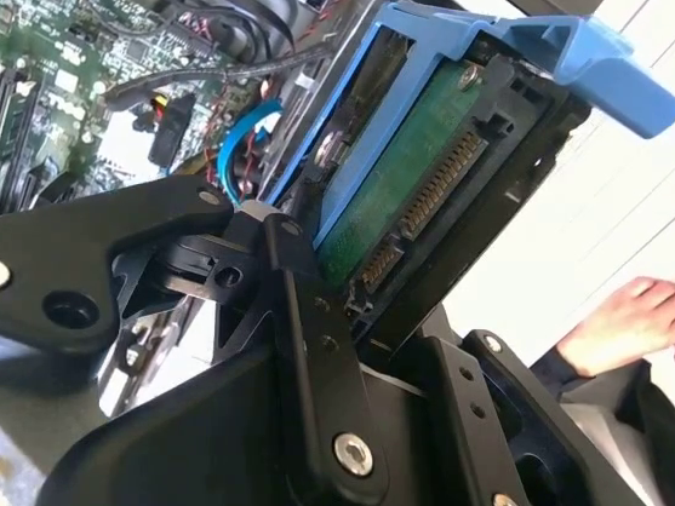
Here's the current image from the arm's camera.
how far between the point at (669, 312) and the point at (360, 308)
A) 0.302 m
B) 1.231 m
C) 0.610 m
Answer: C
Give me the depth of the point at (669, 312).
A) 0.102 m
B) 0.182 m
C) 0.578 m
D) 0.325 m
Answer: C
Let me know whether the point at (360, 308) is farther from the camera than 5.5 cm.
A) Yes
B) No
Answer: A
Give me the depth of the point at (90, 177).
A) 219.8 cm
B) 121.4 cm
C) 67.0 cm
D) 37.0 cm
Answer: D
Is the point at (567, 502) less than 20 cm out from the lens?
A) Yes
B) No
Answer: A
